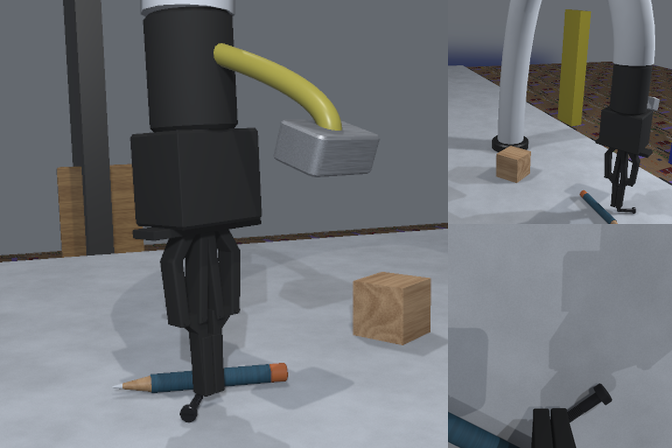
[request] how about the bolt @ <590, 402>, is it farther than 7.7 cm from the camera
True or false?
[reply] True.
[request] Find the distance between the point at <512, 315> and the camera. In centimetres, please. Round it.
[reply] 17
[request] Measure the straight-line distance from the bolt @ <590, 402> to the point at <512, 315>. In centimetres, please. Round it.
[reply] 6
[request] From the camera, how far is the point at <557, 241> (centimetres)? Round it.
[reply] 16
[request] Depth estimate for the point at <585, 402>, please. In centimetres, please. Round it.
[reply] 18
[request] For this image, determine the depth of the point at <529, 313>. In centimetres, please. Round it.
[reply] 17
